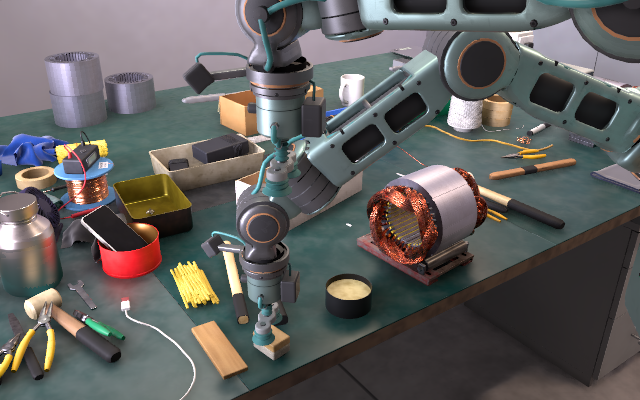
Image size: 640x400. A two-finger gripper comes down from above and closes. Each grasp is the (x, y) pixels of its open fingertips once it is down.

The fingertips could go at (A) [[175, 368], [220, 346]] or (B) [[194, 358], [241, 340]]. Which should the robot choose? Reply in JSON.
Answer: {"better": "B", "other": "finger_hits_object"}

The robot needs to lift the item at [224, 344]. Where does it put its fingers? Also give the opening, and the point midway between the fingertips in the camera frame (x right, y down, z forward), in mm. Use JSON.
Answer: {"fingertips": [[199, 356], [236, 342]], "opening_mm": 62, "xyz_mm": [-158, 232, 936]}

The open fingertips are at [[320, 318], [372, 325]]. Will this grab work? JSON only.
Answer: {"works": false, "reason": "misses"}

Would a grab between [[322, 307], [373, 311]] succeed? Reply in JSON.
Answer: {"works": true}

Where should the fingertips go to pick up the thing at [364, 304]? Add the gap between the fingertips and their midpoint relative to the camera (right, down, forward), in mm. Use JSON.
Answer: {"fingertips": [[322, 309], [375, 311]], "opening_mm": 89, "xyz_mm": [48, 186, 1015]}

